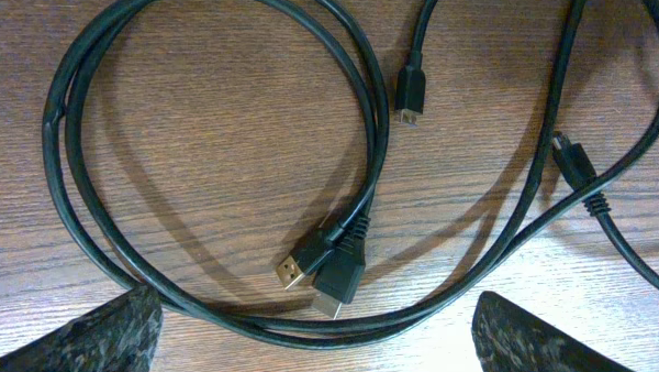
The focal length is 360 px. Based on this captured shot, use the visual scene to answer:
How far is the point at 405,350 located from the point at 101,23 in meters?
0.220

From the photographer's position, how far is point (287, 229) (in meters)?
0.181

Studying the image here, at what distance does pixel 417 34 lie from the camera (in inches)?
6.86

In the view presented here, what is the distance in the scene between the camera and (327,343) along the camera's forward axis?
187mm

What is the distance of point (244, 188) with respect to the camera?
0.176 meters

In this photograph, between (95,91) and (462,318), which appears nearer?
(95,91)

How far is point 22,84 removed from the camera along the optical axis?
15.5 cm

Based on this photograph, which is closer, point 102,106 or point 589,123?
point 102,106

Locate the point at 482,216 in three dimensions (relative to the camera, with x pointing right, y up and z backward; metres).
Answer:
(0.084, -0.017, -0.197)

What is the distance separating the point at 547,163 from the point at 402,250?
96 millimetres

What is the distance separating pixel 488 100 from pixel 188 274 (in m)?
0.179

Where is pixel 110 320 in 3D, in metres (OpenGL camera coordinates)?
(-0.045, -0.027, -0.072)

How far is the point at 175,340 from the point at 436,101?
182 mm

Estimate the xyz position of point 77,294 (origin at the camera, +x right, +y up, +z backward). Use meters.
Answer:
(-0.122, -0.052, -0.170)

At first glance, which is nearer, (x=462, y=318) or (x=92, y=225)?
(x=92, y=225)

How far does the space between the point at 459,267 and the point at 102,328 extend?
0.176m

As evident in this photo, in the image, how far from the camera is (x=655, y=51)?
7.91 inches

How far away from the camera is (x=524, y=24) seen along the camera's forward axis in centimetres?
18.7

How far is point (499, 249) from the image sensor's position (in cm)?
18.9

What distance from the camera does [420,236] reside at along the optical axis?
0.193 m

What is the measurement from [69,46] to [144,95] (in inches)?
1.47
